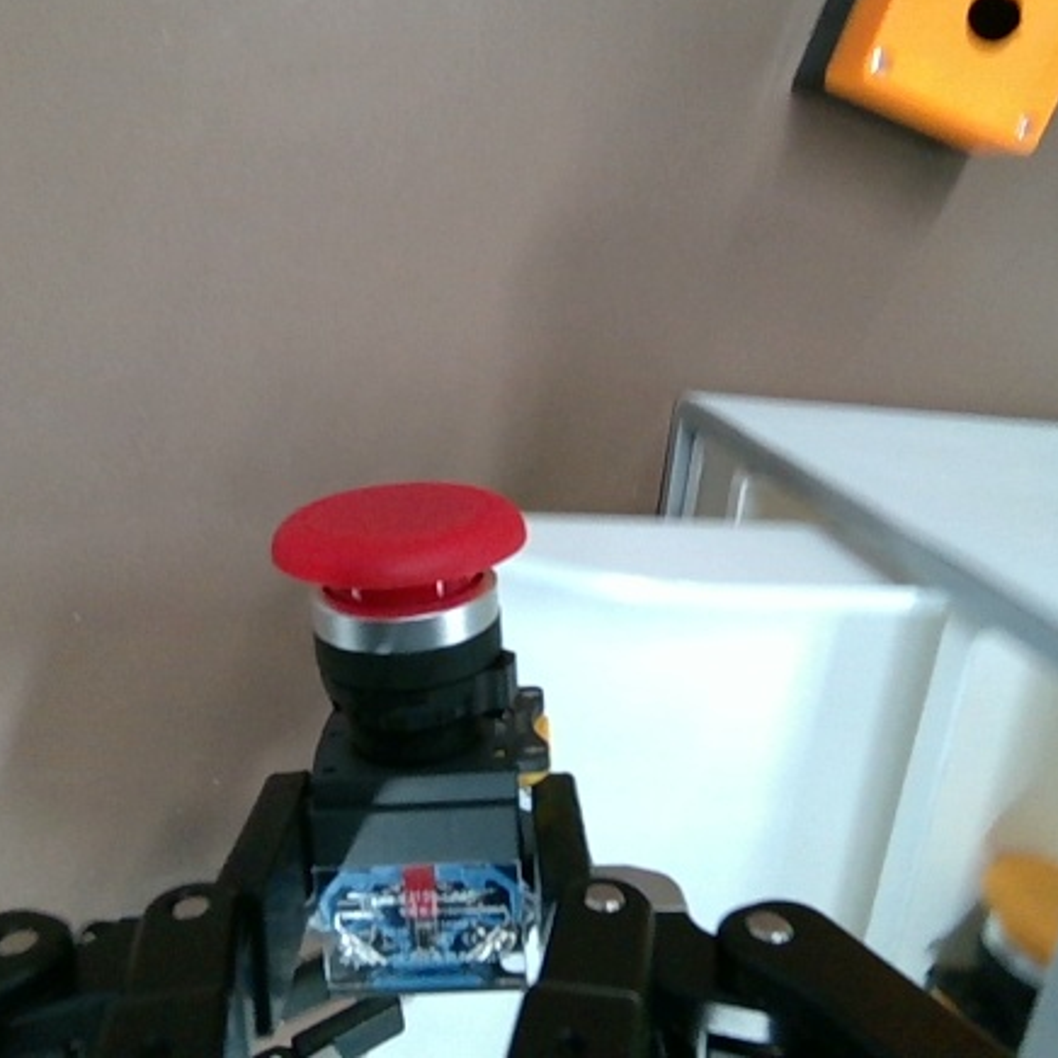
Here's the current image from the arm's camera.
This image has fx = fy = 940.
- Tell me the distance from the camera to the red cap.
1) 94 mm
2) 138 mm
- 2
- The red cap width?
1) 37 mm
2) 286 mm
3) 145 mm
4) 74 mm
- 1
